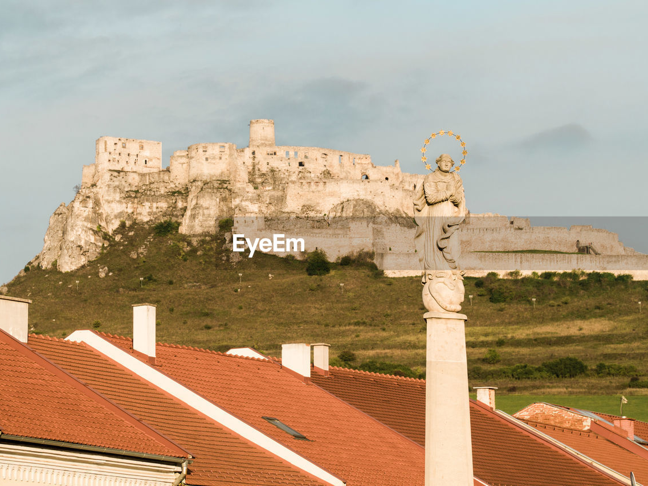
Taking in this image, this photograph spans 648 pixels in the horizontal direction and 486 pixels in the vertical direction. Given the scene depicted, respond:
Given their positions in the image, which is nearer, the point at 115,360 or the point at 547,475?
the point at 115,360

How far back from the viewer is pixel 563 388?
2763 inches

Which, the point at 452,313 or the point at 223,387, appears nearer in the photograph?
the point at 452,313

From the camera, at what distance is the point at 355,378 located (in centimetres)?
2606

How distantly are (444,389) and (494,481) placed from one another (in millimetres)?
11125

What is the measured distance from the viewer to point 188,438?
17.4 metres

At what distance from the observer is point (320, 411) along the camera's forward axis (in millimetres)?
22203

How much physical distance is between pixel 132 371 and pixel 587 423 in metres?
16.8

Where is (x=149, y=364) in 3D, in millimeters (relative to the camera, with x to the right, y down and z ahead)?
(-3018, 2094, 19409)

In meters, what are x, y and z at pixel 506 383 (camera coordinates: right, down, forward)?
(11.85, 9.11, 73.12)

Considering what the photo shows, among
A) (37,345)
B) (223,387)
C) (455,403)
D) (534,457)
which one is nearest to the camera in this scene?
(455,403)

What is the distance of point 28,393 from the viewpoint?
544 inches

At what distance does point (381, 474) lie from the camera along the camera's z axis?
19.9 metres

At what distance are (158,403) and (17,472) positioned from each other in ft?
19.1

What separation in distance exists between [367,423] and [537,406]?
12.1 metres

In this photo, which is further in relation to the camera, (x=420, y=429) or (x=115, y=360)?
(x=420, y=429)

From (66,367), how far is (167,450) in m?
3.03

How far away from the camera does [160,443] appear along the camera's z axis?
49.4ft

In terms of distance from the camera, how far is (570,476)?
2484 centimetres

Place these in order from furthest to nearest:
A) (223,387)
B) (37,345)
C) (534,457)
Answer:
(534,457), (223,387), (37,345)

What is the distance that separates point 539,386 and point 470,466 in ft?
207

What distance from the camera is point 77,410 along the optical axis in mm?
14471

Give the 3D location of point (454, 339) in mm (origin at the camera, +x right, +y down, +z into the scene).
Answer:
(1268, 941, 10929)
